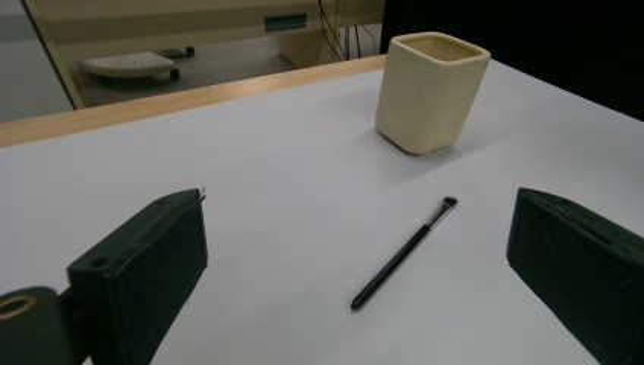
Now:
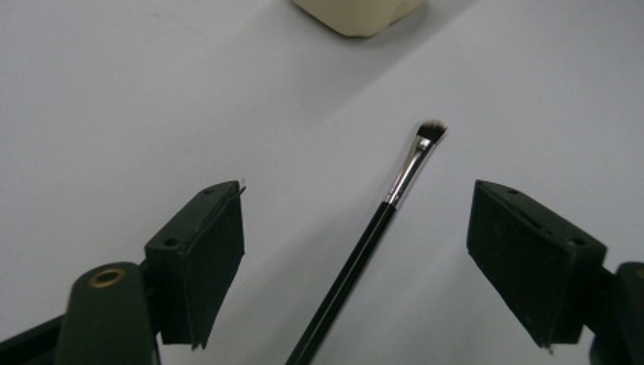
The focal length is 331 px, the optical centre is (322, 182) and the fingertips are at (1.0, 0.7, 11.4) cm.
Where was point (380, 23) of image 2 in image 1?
[427, 148]
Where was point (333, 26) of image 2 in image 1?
[401, 146]
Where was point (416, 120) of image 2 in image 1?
[442, 196]
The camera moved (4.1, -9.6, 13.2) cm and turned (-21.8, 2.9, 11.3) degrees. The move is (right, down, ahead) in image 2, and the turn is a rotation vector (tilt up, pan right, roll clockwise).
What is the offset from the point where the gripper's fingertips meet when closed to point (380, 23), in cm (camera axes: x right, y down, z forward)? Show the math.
In image 1: (427, 148)
Lens distortion: small
With the camera's turn undone = (427, 148) rotated by (21.8, -2.9, -11.3) degrees = (398, -11)
Shift in y = -11 - 23 = -34 px
Pixels from centre = -11 - 182 = -193 px
Depth = (focal length · move down - pixels from centre · move ahead) / shift = (331 · (-9.6) - (-193) · 13.2) / (-34) = (-3177.6 - (-2547.6)) / (-34) = -630 / (-34) = 18.5 cm
Right of the camera = (x - centre x) · depth / focal length = (380 - 322) · 18.5 / 331 = 3.2 cm
Down from the camera = (y - centre y) · depth / focal length = (23 - 182) · 18.5 / 331 = -8.9 cm
From the fingertips = (right, down, depth) - fingertips = (3.2, -8.9, 18.5) - (1.0, 0.7, 11.4) = (2.2, -9.6, 7.1) cm
If I closed now, would that point be between the fingertips? no
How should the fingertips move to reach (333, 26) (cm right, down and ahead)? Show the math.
In image 1: (401, 146)
Lens distortion: small
With the camera's turn undone = (401, 146) rotated by (21.8, -2.9, -11.3) degrees = (370, -8)
Shift in x = 370 - 333 = 37 px
Pixels from centre = 370 - 322 = 48 px
Depth = (focal length · move right - pixels from centre · move ahead) / shift = (331 · 4.1 - 48 · 13.2) / 37 = (1357.1 - 633.6) / 37 = 723.5 / 37 = 19.6 cm
Right of the camera = (x - centre x) · depth / focal length = (333 - 322) · 19.6 / 331 = 0.7 cm
Down from the camera = (y - centre y) · depth / focal length = (26 - 182) · 19.6 / 331 = -9.2 cm
From the fingertips = (right, down, depth) - fingertips = (0.7, -9.2, 19.6) - (1.0, 0.7, 11.4) = (-0.3, -9.9, 8.2) cm
If I closed now, would that point be between the fingertips? no
